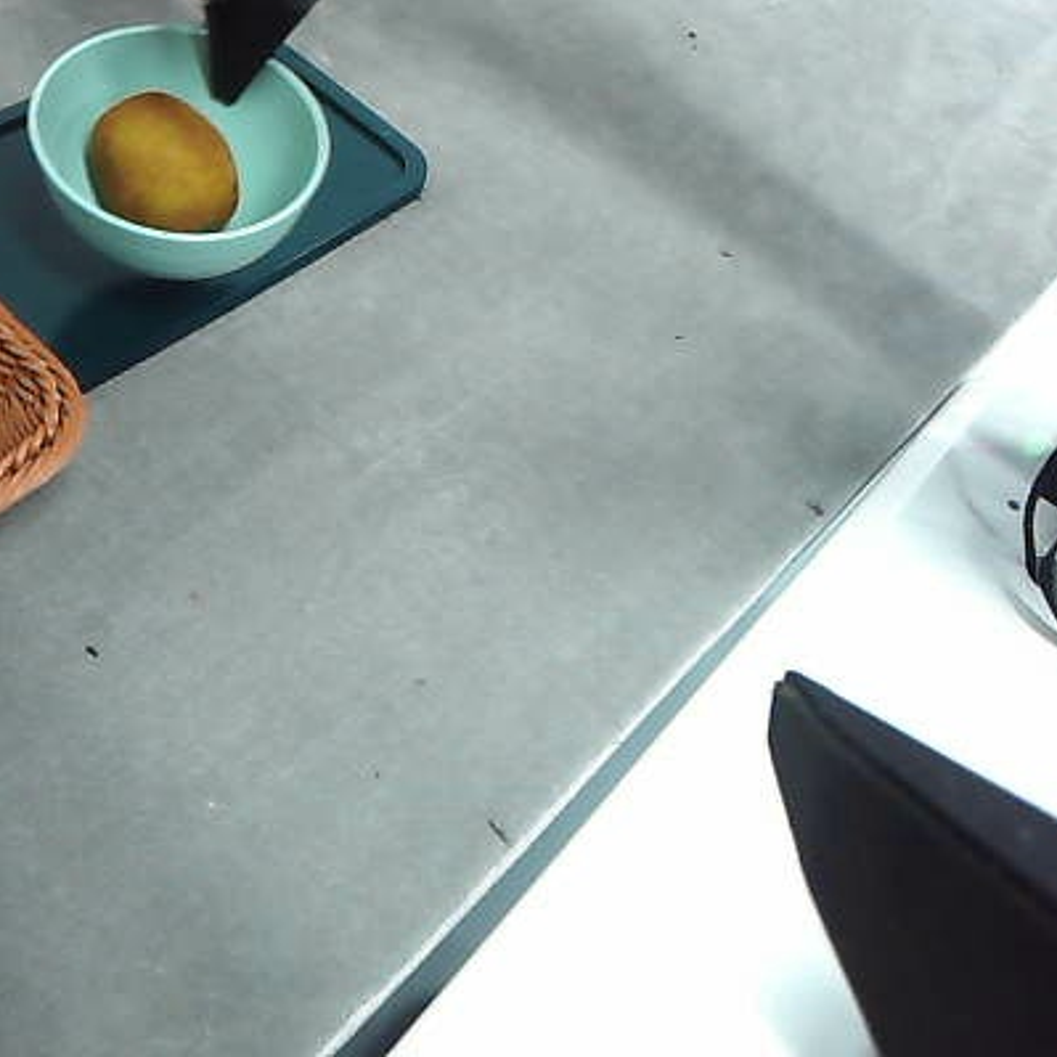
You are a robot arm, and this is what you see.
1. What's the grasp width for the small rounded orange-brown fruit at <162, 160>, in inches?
2.5 in
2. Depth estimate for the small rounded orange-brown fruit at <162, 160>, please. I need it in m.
0.526 m
